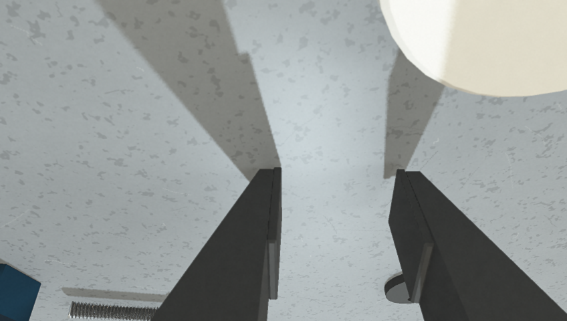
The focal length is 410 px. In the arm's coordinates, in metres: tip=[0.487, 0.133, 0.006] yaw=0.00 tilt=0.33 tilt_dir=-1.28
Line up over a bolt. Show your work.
Bolt: at (109, 311)
Where the gripper would land: (334, 182)
Gap right in the image ≈ -0.074 m
Gap up in the image ≈ -0.059 m
Image right, in the arm's axes = (cos(yaw), sin(yaw)) = (cos(0.00), sin(0.00)) = (1.000, 0.000)
Image up, in the arm's axes = (-sin(yaw), cos(yaw)) = (0.000, 1.000)
Move = gap right × image right + gap up × image up = -0.074 × (1.000, 0.000) + (-0.059) × (0.000, 1.000) = (-0.074, -0.059) m
Goal = tip + move = (0.487, 0.133) + (-0.074, -0.059) = (0.413, 0.074) m
Length of the move = √((-0.074)² + (-0.059)²) = 0.095 m
Lined up already (within 0.02 m)? 0.095 ≥ 0.02, so no
